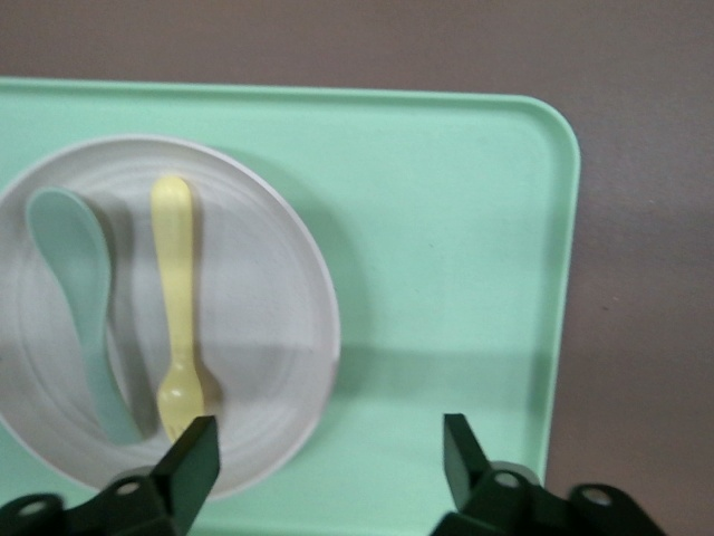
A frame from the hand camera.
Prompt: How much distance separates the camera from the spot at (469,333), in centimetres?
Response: Relative to the camera, the spot at (469,333) sits at a depth of 24.1 cm.

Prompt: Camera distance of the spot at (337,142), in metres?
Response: The estimated depth of the spot at (337,142) from the camera is 0.227 m.

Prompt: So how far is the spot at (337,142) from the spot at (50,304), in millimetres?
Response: The spot at (337,142) and the spot at (50,304) are 183 mm apart.

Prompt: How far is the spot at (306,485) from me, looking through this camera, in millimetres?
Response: Looking through the camera, the spot at (306,485) is about 258 mm away.

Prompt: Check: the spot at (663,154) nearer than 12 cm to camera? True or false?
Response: False

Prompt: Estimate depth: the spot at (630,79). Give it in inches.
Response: The estimated depth of the spot at (630,79) from the camera is 8.8 in.

